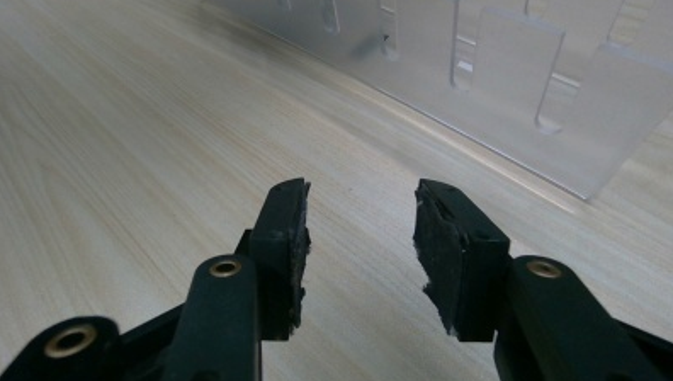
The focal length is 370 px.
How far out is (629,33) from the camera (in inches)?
6.17

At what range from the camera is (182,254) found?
165 millimetres

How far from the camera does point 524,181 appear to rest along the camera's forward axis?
0.546 feet

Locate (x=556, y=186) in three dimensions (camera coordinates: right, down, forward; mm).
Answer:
(96, -2, 163)

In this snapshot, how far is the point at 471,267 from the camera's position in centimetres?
7.4

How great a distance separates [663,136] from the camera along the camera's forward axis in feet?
0.563

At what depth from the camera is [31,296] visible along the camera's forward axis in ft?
0.529

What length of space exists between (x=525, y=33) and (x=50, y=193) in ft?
0.767

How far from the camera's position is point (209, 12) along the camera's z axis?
27.1 cm

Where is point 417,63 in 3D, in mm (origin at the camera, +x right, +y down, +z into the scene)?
(37, -58, 170)

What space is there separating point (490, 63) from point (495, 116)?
0.083ft

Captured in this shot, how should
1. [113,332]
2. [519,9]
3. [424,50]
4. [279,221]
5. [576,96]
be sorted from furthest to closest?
[519,9], [424,50], [576,96], [279,221], [113,332]

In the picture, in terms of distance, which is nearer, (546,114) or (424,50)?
(546,114)

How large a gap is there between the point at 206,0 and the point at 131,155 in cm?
15.2

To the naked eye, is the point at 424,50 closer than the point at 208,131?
Yes

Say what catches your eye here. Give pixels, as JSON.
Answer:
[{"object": "clear plastic tray", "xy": [480, 75]}]

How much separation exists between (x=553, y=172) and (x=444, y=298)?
0.106 metres

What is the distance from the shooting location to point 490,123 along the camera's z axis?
0.164m
